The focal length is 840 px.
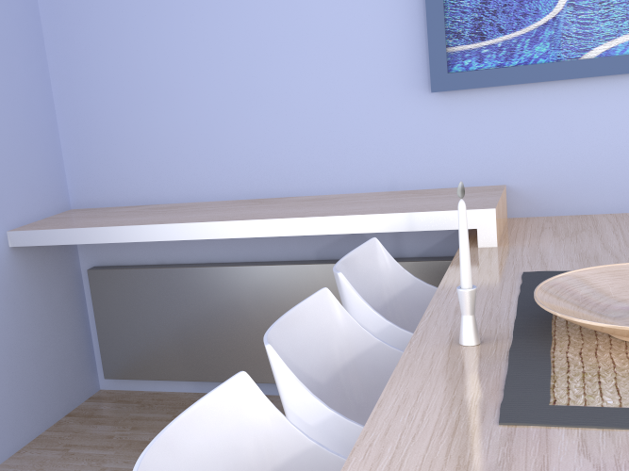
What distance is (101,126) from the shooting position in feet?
11.4

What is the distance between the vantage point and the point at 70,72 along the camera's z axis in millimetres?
3449

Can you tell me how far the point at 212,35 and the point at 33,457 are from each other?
176cm

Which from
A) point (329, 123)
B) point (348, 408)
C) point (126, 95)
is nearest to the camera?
point (348, 408)

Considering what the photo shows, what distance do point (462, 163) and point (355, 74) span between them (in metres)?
0.51

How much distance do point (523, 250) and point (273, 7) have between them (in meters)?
1.33

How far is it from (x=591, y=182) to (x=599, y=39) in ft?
1.59

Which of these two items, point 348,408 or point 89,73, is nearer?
point 348,408

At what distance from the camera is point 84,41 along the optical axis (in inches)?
134

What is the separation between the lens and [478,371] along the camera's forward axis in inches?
64.4

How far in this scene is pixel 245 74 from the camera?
10.6 ft

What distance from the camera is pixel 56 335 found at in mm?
3441

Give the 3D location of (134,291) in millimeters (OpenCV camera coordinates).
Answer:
(-763, 238, 3498)

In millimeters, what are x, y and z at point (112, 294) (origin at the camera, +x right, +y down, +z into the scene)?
(-864, 252, 3530)

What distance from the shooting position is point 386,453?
132cm

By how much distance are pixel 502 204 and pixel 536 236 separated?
0.19 meters

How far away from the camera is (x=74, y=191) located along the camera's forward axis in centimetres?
357

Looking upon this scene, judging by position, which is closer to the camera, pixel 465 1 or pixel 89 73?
pixel 465 1

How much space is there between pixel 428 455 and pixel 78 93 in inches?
103

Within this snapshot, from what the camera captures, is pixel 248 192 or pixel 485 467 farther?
pixel 248 192

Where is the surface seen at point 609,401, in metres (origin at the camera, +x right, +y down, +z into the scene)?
(0.50, 0.28, 1.44)

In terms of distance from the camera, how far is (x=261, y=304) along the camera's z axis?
3.34m

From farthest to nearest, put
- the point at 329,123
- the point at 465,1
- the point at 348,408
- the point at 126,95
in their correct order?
the point at 126,95 > the point at 329,123 > the point at 465,1 > the point at 348,408
